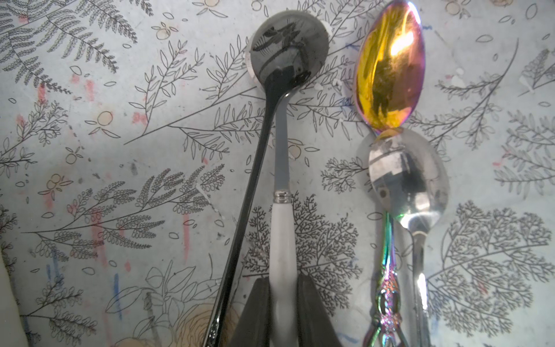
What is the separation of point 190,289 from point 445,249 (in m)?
0.130

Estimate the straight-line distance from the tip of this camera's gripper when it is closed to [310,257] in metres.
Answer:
0.019

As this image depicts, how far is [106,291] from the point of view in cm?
10.1

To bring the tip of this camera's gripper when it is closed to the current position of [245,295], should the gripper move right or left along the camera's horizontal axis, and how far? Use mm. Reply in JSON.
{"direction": "left", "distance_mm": 18}

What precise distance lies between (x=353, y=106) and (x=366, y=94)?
1.1cm

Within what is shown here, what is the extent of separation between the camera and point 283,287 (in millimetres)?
80

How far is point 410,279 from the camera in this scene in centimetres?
9.7

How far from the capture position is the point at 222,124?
0.107 m

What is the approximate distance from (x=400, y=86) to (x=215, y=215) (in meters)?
0.108

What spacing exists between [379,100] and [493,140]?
0.066 meters

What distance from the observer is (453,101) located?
104 millimetres

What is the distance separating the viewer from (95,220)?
4.10 inches

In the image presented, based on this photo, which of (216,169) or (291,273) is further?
(216,169)

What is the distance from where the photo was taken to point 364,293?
9.7 centimetres

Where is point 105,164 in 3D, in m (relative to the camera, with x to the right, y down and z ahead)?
(-0.096, -0.005, 0.107)

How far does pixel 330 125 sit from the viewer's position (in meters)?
0.105

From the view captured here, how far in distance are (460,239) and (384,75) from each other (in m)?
0.085

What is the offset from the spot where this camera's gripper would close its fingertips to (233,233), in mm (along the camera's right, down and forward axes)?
(-25, -22, 6)

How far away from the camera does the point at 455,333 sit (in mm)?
95

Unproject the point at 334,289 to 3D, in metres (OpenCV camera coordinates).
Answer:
(0.027, 0.054, 0.097)

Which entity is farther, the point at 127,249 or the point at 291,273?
the point at 127,249

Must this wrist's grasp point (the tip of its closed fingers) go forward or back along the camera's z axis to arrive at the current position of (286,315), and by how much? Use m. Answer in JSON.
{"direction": "back", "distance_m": 0.018}

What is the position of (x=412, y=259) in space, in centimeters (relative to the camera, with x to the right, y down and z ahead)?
(6.3, 3.8, 9.3)

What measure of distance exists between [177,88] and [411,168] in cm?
12.7

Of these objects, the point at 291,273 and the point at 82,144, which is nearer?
the point at 291,273
